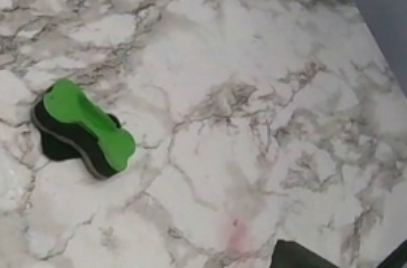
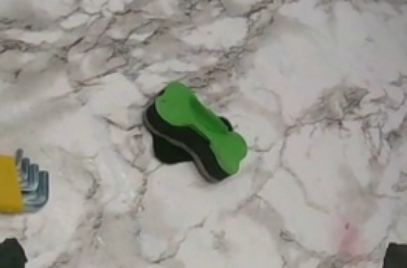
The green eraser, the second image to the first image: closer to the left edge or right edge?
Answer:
left edge
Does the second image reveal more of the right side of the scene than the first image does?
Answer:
no
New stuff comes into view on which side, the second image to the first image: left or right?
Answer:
right
